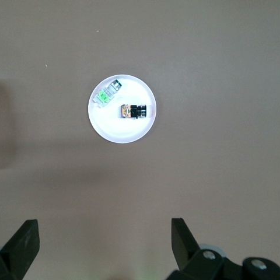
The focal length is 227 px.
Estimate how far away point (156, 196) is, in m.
0.660
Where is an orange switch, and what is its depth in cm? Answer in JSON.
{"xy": [134, 110], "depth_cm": 61.2}
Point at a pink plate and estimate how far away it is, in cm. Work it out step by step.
Pixel: (118, 131)
Edges: (88, 108), (156, 108)
Size in the image = 156 - 88 = 68 px
Physical size ≈ 18.7 cm
Depth = focal length · physical size / size in the image = 227 · 18.7 / 68 = 62.4 cm
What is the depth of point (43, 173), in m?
0.658
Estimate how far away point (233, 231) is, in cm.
67.2
